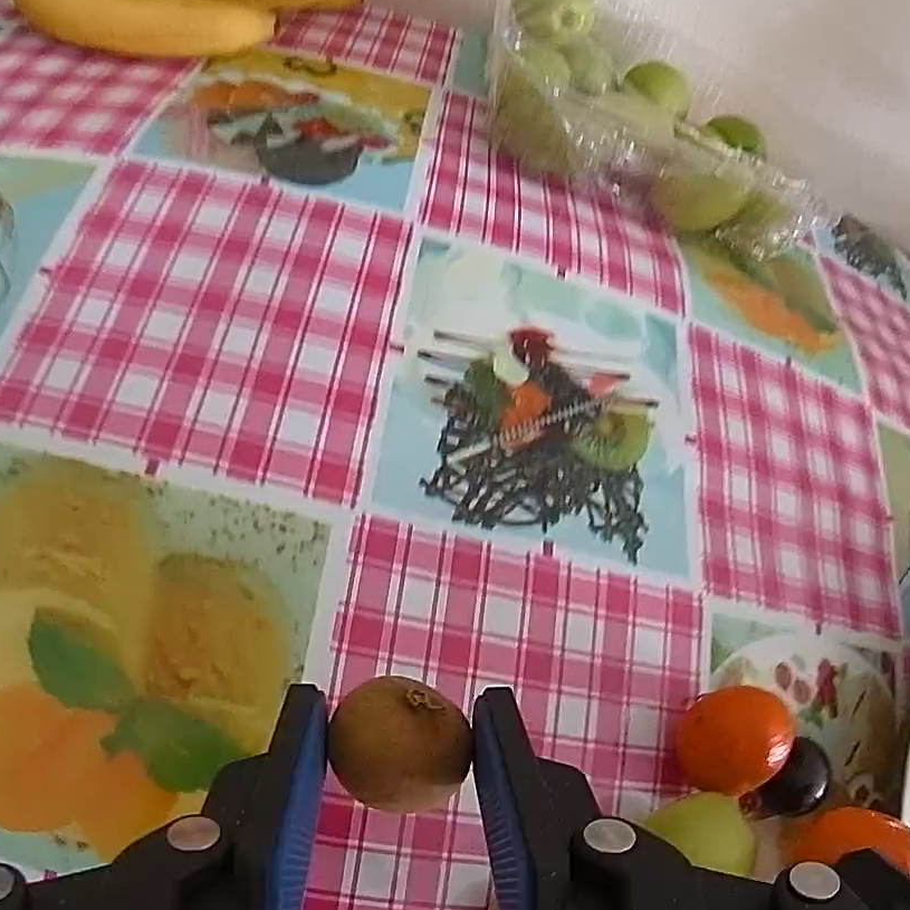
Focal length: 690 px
- Which half of the photo should I crop off to remove the green fruit seen at (705, 823), left or right?
- Right
- In image terms, which way, left or right, should the gripper shift to go from the brown kiwi over to the green fruit seen at (705, 823)?
- Right
